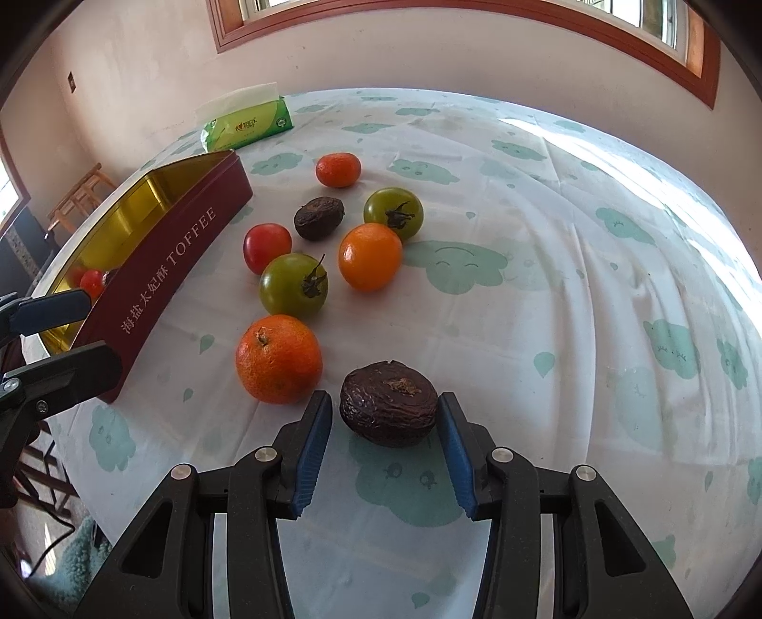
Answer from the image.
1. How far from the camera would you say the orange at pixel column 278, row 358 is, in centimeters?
roughly 11.3 centimeters
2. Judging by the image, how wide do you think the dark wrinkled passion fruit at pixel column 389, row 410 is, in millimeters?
roughly 37 millimeters
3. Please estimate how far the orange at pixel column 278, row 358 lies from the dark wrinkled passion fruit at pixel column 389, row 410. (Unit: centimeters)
roughly 4.9 centimeters
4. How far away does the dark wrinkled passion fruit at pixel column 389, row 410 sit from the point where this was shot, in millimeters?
roughly 102 millimeters
